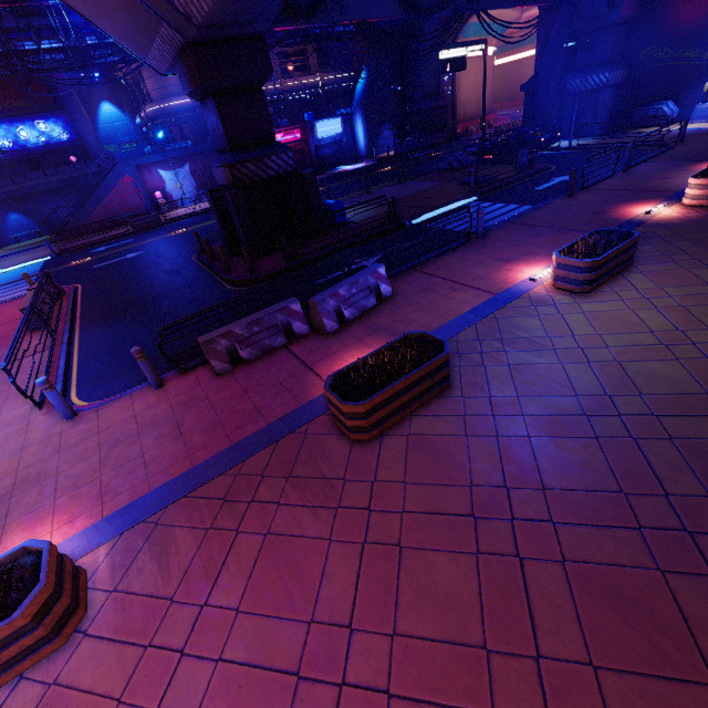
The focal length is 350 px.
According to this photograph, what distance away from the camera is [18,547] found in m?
4.23

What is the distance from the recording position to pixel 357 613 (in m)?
3.77

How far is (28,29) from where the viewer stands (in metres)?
21.7

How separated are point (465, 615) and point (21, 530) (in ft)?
21.5

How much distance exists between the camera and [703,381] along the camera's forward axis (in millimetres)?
5508

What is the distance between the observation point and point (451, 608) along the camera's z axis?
12.0ft

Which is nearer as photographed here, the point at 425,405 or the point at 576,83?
the point at 425,405

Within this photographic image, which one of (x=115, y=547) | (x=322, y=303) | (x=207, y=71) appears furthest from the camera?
(x=207, y=71)

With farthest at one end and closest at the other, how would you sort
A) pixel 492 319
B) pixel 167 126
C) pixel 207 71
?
pixel 167 126 → pixel 207 71 → pixel 492 319

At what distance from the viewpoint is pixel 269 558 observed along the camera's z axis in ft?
14.5

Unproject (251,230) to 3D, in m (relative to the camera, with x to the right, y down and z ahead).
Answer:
(-4.35, -5.24, 15.04)

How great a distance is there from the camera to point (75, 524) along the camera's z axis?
5.39 m

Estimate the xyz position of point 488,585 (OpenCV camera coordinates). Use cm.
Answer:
(143, 247, 377)

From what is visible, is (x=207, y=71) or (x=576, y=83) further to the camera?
(x=576, y=83)

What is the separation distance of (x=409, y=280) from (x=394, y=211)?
6.90 meters

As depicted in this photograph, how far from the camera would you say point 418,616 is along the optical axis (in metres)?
3.65

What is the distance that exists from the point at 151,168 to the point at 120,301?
24.3m

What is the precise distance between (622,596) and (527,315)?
561 centimetres

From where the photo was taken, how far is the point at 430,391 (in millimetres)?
6082

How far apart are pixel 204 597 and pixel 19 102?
51.8m

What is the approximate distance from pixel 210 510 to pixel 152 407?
11.4 feet

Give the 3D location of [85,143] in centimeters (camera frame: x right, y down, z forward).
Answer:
(-2854, -2242, 3766)

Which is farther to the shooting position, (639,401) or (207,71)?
(207,71)
